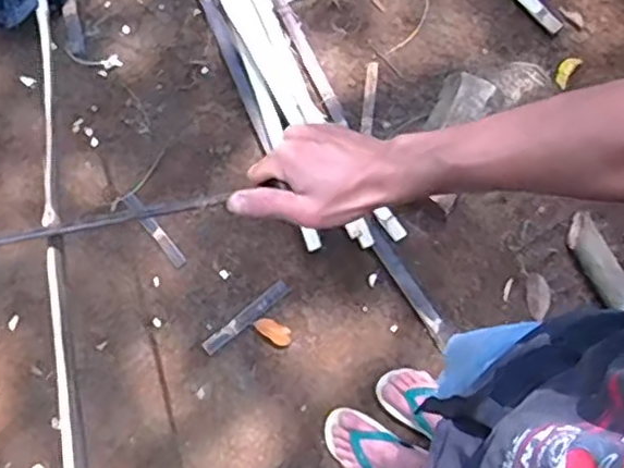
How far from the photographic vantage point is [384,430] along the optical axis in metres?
1.43

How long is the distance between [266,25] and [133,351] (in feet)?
2.58

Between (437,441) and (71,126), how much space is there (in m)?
1.24

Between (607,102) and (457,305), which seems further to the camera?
(457,305)

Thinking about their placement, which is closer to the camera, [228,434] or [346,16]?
[228,434]

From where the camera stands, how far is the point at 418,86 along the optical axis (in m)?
1.59

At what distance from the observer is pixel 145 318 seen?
1534mm

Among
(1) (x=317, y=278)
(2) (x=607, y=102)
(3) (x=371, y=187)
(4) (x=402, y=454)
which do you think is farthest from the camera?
(1) (x=317, y=278)

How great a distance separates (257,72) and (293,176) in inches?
42.24

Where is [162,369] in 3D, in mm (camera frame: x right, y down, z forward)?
(-316, 287, 1513)

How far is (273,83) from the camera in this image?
61.73 inches

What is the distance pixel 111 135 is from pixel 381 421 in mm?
871

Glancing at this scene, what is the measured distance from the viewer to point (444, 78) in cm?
158.2

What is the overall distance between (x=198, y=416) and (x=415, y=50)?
946 millimetres

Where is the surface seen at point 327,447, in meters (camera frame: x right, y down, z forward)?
(0.031, 0.436, 1.452)

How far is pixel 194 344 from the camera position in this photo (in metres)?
1.52

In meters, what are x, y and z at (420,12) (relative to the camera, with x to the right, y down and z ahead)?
(0.253, -0.514, 1.651)

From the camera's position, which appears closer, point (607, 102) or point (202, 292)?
point (607, 102)

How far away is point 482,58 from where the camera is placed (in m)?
1.61

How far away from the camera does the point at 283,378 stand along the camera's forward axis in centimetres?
147.8

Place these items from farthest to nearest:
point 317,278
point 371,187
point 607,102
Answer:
1. point 317,278
2. point 371,187
3. point 607,102

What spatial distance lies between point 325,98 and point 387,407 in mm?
702

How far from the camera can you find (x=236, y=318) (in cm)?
151.3
